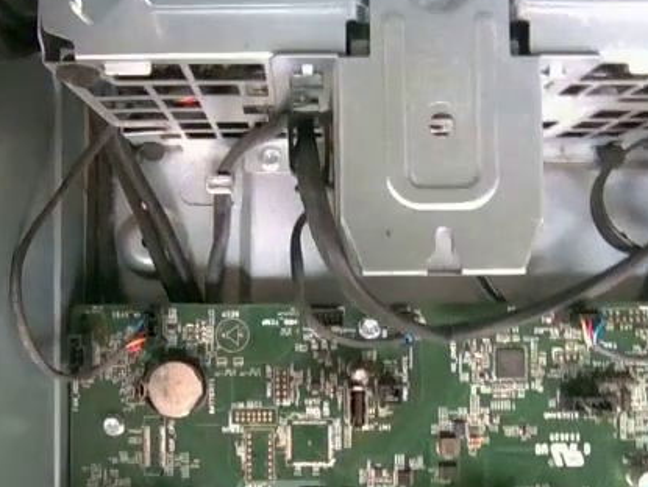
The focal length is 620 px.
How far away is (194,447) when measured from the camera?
0.222 metres

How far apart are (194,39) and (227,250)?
105 mm

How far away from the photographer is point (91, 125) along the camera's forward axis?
0.224 meters

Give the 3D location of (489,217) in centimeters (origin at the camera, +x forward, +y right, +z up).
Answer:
(14.9, 3.9, 0.6)

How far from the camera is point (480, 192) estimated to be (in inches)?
5.88

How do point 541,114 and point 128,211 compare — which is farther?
point 128,211

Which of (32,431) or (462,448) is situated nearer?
(32,431)

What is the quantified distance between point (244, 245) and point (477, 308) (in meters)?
0.091

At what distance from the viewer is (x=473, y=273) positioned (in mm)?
150

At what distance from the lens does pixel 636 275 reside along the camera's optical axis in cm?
24.6

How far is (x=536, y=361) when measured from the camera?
230 millimetres

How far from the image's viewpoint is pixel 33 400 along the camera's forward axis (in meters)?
0.197

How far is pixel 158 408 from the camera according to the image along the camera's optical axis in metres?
0.216

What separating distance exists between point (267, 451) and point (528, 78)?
0.152 meters

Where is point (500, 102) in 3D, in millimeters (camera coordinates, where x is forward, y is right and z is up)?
(151, 42, 34)

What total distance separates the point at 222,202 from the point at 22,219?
0.076 m

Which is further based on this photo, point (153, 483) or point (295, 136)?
point (153, 483)

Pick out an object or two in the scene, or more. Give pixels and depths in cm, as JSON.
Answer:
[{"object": "metal drive cage", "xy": [442, 124], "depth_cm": 15.0}]
